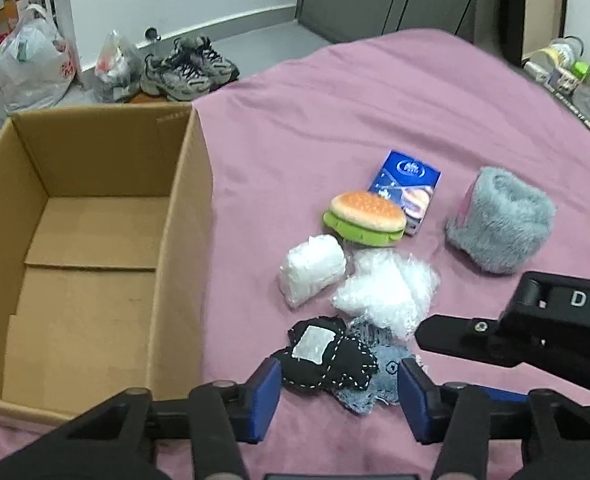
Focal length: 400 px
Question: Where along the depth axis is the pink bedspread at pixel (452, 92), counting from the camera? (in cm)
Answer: about 43.8 cm

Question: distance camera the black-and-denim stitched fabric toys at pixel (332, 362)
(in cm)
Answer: about 22.7 cm

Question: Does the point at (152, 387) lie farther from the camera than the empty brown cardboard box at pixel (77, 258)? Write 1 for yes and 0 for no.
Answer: 0

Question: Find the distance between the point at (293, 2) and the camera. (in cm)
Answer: about 142.9 cm

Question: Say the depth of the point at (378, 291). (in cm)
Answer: about 25.6 cm

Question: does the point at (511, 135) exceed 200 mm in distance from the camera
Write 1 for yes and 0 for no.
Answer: 1

